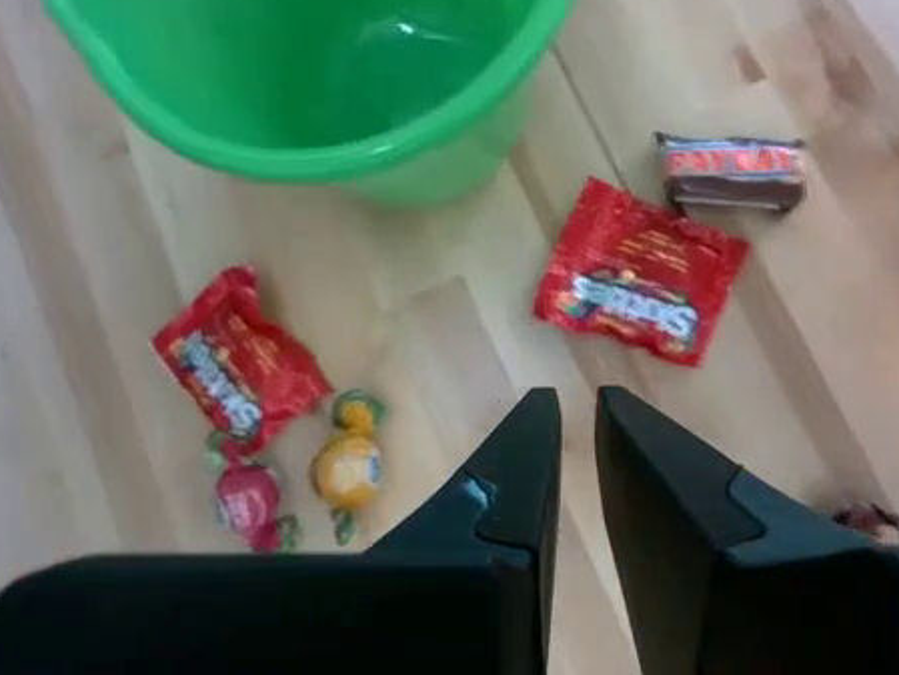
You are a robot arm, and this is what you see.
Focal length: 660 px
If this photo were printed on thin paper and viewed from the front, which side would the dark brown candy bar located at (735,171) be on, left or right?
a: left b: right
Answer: b
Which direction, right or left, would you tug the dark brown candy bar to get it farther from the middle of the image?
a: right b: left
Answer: a
